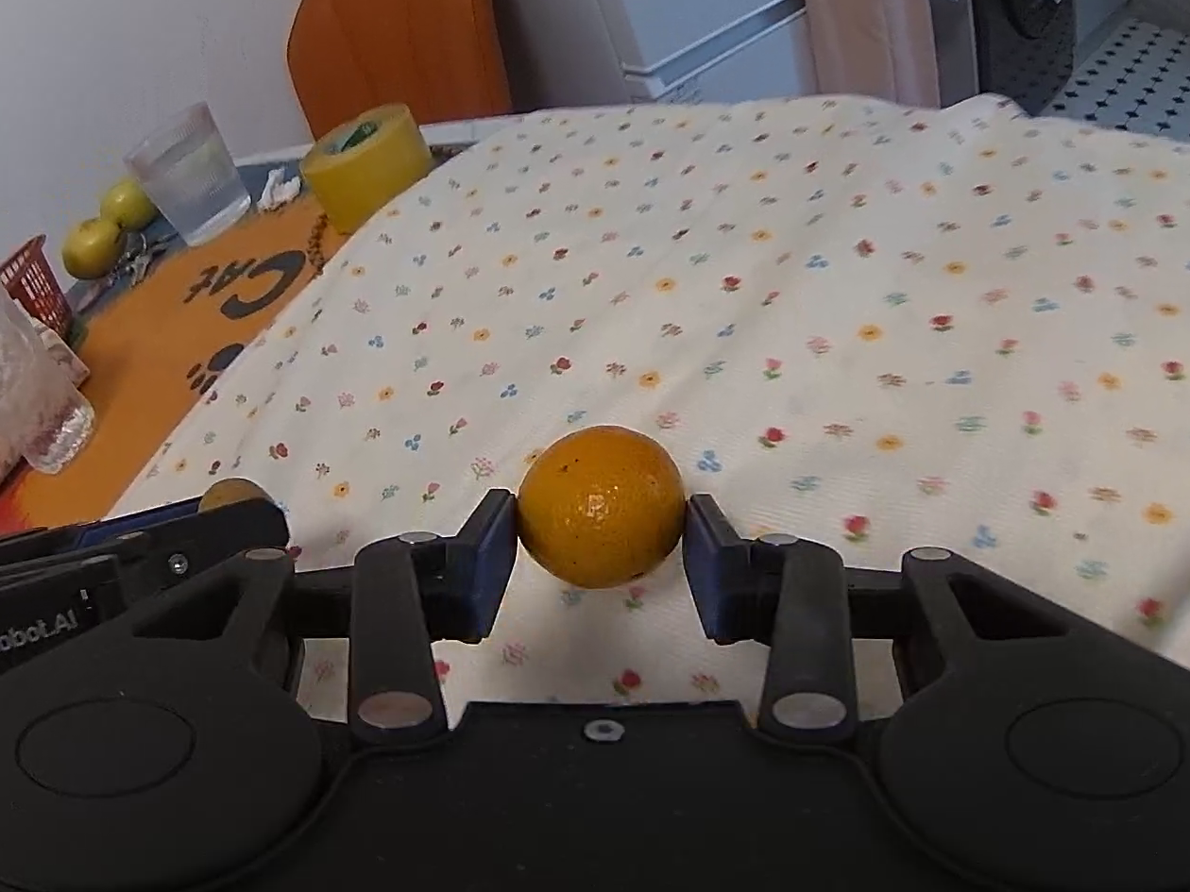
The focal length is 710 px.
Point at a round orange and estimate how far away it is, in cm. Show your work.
Location: (602, 501)
Edge pixels: (543, 566), (661, 447)
Apparent span = sqrt((661 - 543)^2 + (566 - 447)^2) = 168 px
Actual span ≈ 3.3 cm
Distance from the camera = focal length * actual span / apparent span = 710 * 3.3 / 168 = 13.9 cm
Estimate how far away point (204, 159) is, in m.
0.49
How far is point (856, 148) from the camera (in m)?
0.29
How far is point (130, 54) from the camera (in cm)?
88.4
